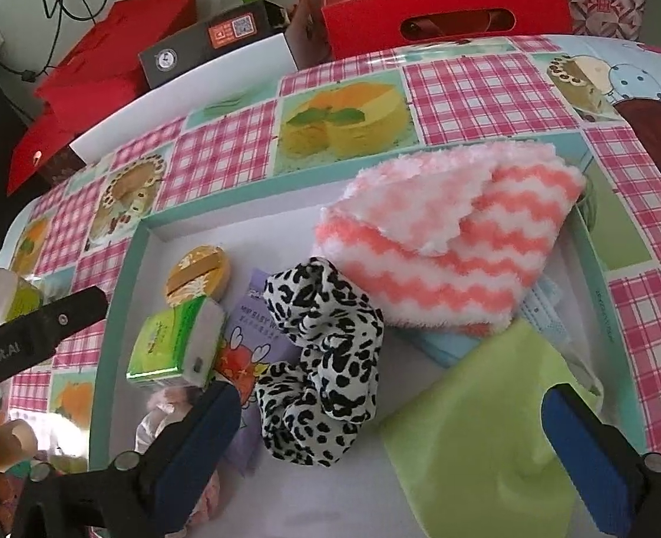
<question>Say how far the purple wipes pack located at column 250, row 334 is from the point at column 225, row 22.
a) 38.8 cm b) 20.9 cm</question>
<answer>a</answer>
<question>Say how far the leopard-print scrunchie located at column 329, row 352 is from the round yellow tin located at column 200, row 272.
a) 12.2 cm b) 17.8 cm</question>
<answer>a</answer>
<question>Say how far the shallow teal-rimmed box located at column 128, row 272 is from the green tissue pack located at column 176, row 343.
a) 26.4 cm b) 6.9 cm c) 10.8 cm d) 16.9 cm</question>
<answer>c</answer>
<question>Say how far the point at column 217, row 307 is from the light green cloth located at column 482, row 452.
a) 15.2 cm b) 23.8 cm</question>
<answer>a</answer>
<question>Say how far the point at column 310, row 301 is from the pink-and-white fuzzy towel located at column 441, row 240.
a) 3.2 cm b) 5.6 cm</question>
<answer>b</answer>
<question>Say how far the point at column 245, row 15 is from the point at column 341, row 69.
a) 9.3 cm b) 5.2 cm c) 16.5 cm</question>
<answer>c</answer>
